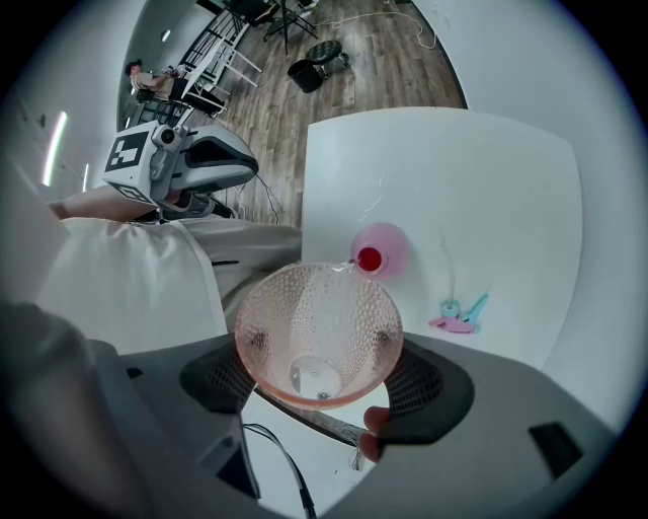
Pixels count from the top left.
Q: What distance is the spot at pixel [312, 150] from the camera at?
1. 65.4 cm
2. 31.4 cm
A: 2.
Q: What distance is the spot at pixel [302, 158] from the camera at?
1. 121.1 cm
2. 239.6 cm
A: 1.
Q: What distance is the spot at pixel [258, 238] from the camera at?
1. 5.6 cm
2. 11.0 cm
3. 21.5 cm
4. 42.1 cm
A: 4.
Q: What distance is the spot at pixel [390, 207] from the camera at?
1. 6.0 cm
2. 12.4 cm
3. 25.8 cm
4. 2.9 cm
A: 3.
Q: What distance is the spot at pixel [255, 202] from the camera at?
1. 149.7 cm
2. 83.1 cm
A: 1.
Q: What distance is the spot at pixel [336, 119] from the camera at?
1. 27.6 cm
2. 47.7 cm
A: 1.
